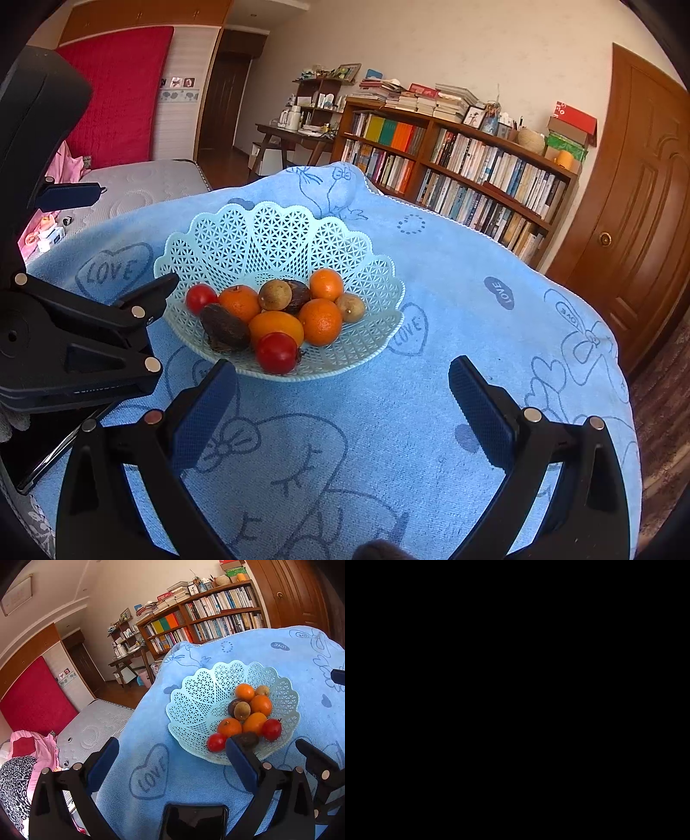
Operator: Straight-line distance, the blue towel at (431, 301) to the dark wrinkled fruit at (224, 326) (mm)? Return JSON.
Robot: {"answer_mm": 239}
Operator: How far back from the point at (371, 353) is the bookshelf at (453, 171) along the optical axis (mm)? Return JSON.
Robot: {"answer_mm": 1054}
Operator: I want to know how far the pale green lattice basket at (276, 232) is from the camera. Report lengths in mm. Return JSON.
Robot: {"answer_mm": 295}
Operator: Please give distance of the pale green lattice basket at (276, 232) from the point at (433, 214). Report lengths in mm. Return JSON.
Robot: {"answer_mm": 357}
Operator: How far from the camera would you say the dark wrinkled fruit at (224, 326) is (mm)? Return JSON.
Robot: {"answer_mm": 166}
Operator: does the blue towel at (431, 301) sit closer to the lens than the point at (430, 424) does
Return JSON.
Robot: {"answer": false}
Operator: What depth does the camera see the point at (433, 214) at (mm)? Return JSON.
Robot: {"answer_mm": 518}
